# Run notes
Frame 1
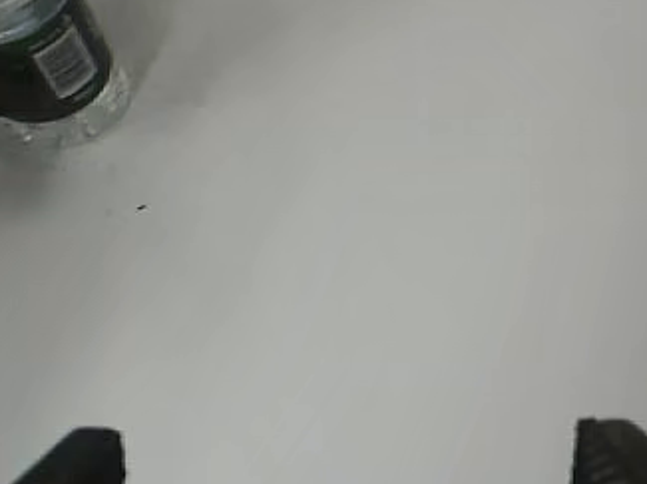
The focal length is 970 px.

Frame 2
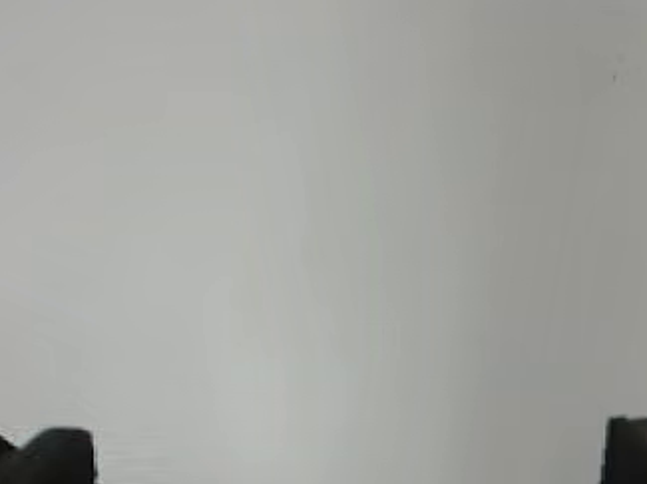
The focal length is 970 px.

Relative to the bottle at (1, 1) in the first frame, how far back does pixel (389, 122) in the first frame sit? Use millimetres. 68 mm
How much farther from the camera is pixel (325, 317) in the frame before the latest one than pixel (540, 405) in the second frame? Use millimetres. 91 mm
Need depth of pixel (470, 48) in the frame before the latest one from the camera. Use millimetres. 472 mm
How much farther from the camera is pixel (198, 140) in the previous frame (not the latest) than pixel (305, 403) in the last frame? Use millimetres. 135 mm
